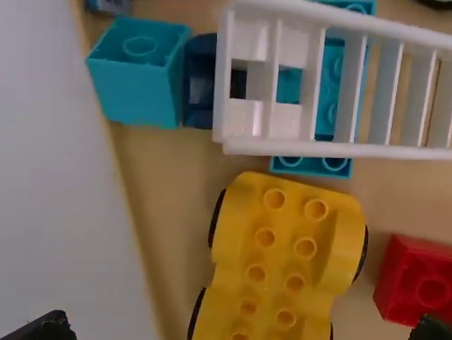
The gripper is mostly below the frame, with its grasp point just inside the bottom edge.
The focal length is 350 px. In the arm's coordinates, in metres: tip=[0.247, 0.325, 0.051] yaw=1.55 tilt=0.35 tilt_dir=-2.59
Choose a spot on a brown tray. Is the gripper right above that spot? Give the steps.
Brown tray: at (169, 178)
Where the gripper would land: (266, 266)
Error right in the picture ≈ -0.049 m
Error up in the picture ≈ 0.035 m
Picture right, in the arm's axes = (cos(yaw), sin(yaw)) = (cos(1.55), sin(1.55)) = (0.021, 1.000)
Picture up, in the arm's axes = (-sin(yaw), cos(yaw)) = (-1.000, 0.021)
Move = error right · picture right + error up · picture up = -0.049 · (0.021, 1.000) + 0.035 · (-1.000, 0.021) = (-0.036, -0.048) m
Target = tip + move = (0.247, 0.325) + (-0.036, -0.048) = (0.211, 0.277) m
Distance to move = √((-0.036)² + (-0.048)²) = 0.060 m
Lined up (within 0.02 m)? 0.060 ≥ 0.02, so no
